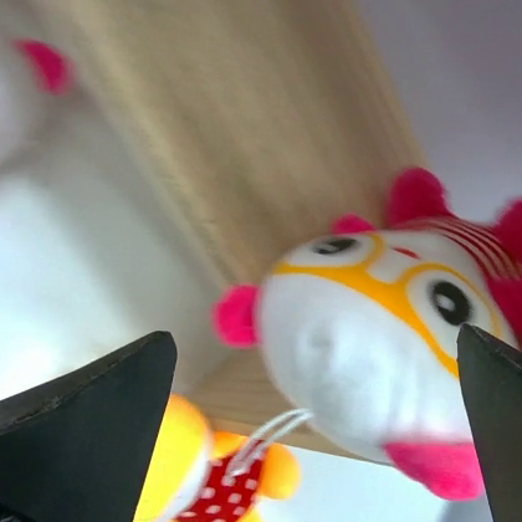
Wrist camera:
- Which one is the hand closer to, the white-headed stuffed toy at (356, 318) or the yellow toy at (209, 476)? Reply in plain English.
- The white-headed stuffed toy, it's closer.
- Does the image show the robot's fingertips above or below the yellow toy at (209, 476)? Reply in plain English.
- The robot's fingertips appear above the yellow toy at (209, 476) in the image.
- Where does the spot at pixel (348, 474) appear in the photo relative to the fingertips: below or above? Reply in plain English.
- The spot at pixel (348, 474) appears below the fingertips in the photo.
